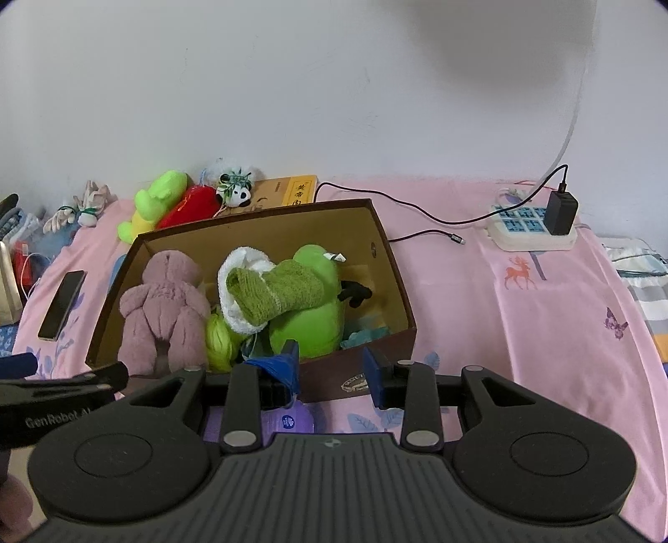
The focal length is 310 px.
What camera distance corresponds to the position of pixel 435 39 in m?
0.401

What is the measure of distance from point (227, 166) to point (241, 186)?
0.048 metres

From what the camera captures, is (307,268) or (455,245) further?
(455,245)

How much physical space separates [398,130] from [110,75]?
62.4 cm

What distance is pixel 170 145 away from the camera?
562 mm

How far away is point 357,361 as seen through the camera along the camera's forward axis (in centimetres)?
24.0

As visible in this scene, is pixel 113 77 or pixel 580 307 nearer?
pixel 580 307

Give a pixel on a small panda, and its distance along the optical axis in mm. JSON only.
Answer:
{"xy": [238, 194], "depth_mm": 550}

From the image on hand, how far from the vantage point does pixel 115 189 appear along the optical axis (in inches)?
24.97

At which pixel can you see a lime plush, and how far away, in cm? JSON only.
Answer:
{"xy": [157, 201], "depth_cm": 50.6}

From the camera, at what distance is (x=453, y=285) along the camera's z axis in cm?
40.3

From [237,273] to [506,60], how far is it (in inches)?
22.66

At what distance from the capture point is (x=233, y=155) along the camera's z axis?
0.585 meters

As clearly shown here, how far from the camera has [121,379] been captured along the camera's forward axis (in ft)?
0.518

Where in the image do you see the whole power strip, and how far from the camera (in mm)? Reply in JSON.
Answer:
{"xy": [530, 230], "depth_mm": 426}

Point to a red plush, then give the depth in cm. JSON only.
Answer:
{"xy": [196, 205], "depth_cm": 52.0}

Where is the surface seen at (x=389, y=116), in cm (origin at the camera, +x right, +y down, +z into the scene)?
(10.0, -29.0, 52.0)

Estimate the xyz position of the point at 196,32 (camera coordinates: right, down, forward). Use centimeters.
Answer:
(-25.3, -43.6, 39.4)

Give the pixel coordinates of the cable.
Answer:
(403, 202)

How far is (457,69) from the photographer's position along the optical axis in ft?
1.437

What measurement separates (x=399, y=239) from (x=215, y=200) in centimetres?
34.1
